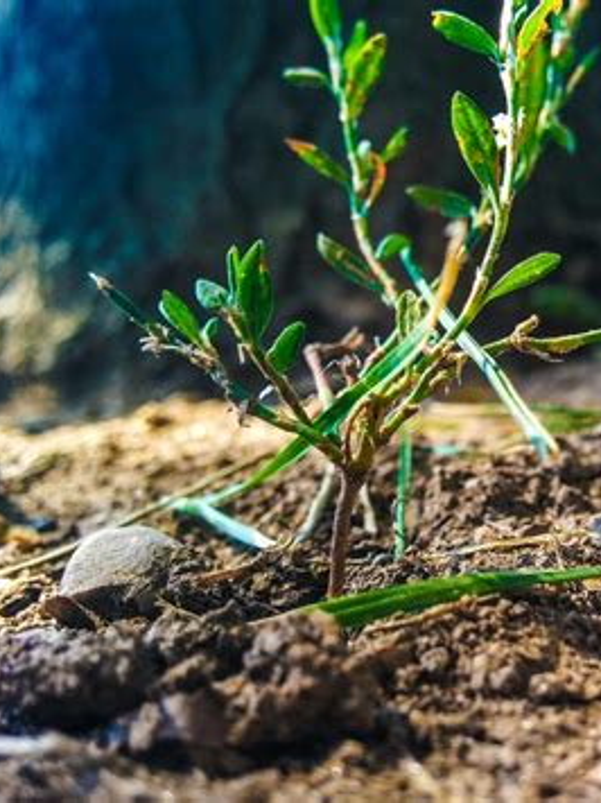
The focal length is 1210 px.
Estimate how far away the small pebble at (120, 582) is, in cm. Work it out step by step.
Edge pixels: (44, 611), (180, 544)
Actual size ≈ 2.2 cm
Apparent size = √((180 − 44)² + (611 − 544)²) = 152 px
Distance = focal length × actual size / apparent size = 1210 × 2.2 / 152 = 17.5 cm
